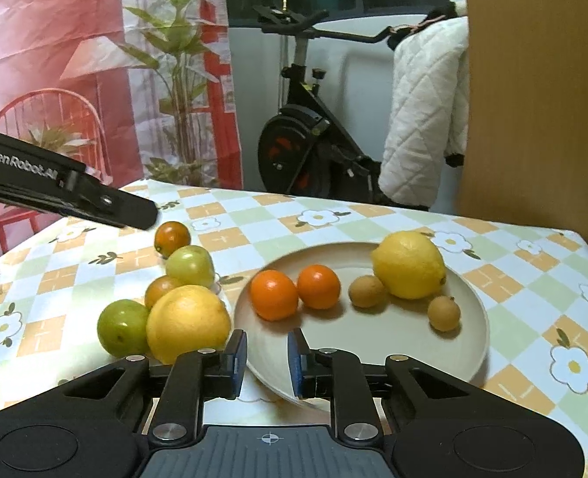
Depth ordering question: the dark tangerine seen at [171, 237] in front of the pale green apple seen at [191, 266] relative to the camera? no
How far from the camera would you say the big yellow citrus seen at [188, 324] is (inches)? 7.4 inches
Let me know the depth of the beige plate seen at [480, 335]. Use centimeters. 20.0 centimeters
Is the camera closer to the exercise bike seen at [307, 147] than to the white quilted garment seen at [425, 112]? no
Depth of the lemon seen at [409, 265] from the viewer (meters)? 0.244 meters
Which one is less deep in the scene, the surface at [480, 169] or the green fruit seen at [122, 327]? the green fruit seen at [122, 327]
